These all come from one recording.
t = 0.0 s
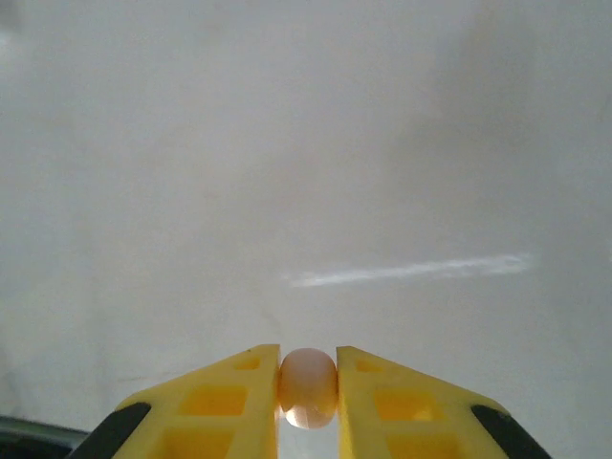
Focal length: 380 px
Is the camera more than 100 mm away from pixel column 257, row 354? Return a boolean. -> False
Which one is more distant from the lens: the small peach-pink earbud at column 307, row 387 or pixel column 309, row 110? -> Pixel column 309, row 110.
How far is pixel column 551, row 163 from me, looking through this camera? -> 128 mm.
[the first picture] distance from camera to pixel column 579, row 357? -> 148 mm.
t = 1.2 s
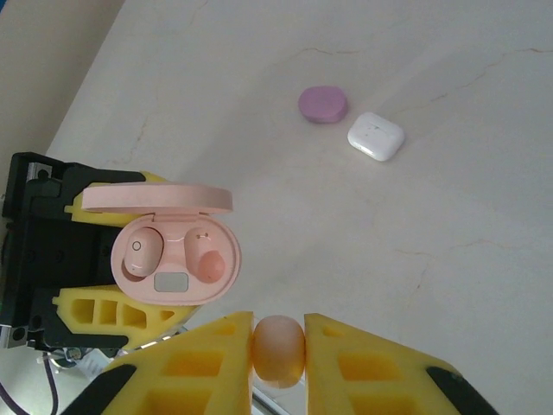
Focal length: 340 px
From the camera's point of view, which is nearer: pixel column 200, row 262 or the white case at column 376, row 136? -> Pixel column 200, row 262.
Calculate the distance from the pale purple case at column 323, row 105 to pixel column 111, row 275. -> 313 mm.
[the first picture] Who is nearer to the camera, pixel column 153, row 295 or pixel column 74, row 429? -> Pixel column 153, row 295.
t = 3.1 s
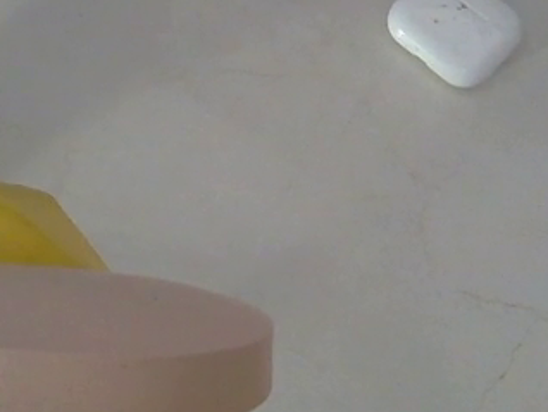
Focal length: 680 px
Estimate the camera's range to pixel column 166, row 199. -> 372 mm.
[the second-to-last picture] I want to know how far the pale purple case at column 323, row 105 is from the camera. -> 408 mm.
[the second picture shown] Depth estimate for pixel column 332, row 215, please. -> 403 mm.
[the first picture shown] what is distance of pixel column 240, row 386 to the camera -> 70 mm.
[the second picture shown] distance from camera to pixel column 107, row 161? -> 565 mm.
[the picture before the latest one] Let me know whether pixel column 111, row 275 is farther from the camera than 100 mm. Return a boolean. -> True
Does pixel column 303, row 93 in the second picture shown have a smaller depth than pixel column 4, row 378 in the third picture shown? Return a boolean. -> False
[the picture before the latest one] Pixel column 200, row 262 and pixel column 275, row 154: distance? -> 314 mm.
